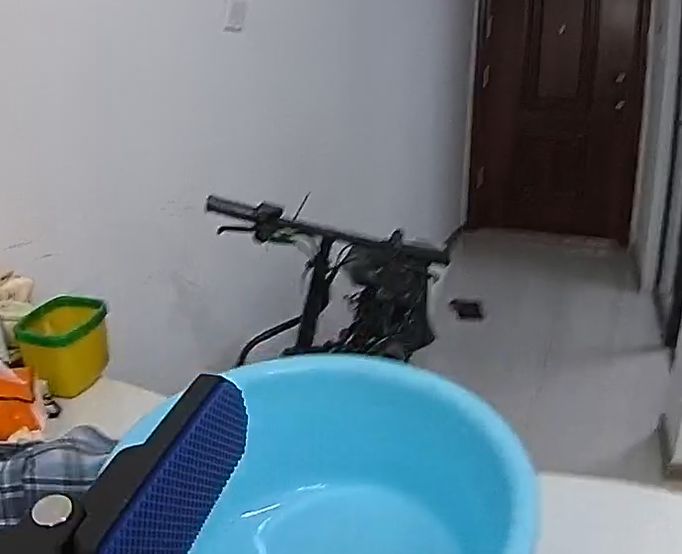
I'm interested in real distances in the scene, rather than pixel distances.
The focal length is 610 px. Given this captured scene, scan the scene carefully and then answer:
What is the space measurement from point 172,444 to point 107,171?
117.9 centimetres

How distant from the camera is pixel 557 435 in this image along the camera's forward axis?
1904 mm

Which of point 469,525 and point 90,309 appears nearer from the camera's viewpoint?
point 469,525

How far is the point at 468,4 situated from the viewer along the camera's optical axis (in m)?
3.664

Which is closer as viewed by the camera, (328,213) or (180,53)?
(180,53)

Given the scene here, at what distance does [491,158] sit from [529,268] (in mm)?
990

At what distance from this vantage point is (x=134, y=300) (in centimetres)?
130.1

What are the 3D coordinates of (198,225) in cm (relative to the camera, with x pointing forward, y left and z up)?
(149.4, 36.0, 12.0)

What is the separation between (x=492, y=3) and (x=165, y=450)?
4.323m

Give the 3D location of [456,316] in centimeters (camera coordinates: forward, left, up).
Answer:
(292.3, -55.7, -19.5)

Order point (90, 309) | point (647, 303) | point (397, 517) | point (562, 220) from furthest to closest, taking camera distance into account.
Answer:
point (562, 220), point (647, 303), point (90, 309), point (397, 517)

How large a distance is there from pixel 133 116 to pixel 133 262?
1.006 feet

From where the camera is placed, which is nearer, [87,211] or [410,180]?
[87,211]

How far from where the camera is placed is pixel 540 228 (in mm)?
4179

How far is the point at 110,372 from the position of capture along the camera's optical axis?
4.079ft

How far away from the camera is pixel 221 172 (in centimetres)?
154.8

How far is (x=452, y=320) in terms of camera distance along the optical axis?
2.896 metres

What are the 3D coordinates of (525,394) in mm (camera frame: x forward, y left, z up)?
(2195, -679, -455)

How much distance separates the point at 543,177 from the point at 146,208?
11.066ft

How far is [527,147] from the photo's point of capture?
4.038m

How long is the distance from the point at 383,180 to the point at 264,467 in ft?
7.492

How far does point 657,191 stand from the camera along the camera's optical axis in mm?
3069

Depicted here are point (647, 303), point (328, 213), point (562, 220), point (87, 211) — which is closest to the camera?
point (87, 211)
